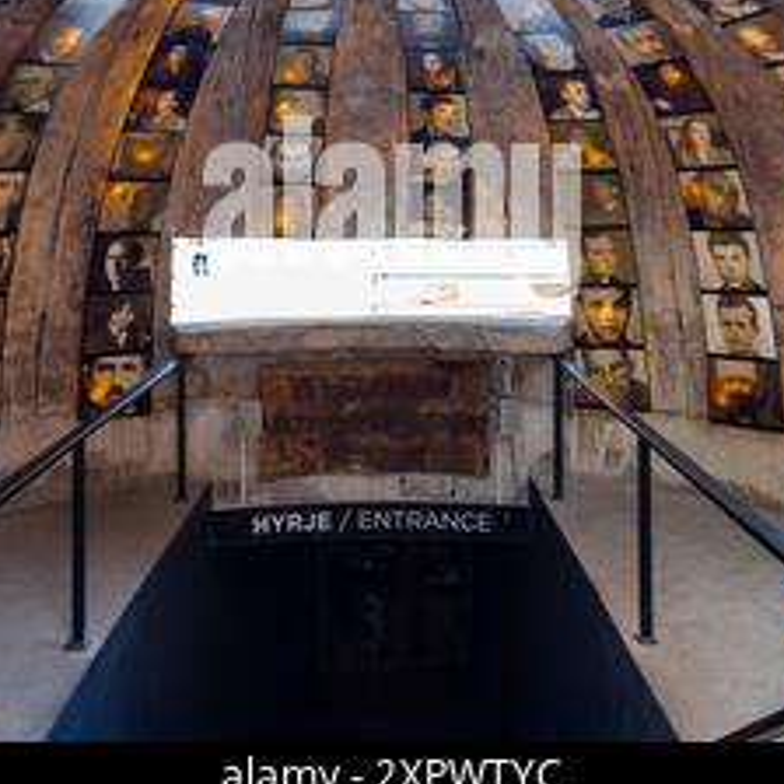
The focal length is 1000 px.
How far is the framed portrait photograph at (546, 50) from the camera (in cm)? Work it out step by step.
Edges: (524, 51), (576, 52)
Real size ≈ 35.8 cm
Size in the image = √((576 - 524)² + (52 - 51)²) = 52 px
Distance from the camera = focal length · real size / size in the image = 1000 · 35.8 / 52 = 688.5 cm
